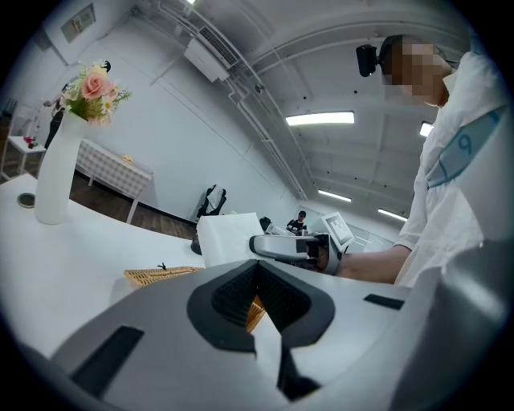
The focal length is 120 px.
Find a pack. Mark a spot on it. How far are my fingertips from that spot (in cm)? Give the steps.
Where the fingertips would meet: at (265, 258), depth: about 11.0 cm
Pack: at (229, 238), depth: about 14.9 cm
Forward = object depth - fingertip depth = 14.9 - 11.0 = 3.9 cm
Right of the fingertips: about -4.4 cm
Down from the fingertips: about -0.7 cm
Total distance = sqrt(forward^2 + right^2 + down^2) = sqrt(3.9^2 + (-4.4)^2 + (-0.7)^2) = 5.9 cm
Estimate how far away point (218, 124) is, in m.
2.310
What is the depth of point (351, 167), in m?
3.191
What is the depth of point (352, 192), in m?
4.089
